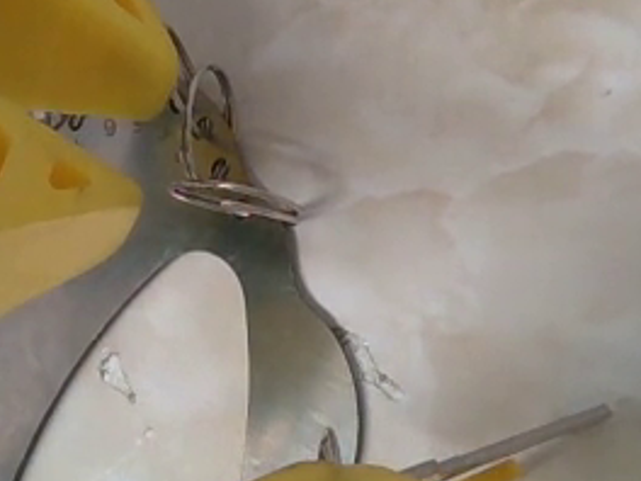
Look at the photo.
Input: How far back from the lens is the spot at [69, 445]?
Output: I'd estimate 18.9 cm.
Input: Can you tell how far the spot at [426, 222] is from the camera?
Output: 15.9 cm from the camera.
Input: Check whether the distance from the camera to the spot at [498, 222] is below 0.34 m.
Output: Yes
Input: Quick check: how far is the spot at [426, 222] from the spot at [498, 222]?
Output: Roughly 1.3 cm in a straight line.
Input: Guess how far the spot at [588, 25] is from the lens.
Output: Estimated at 15.2 cm.
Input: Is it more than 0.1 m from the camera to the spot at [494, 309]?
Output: Yes
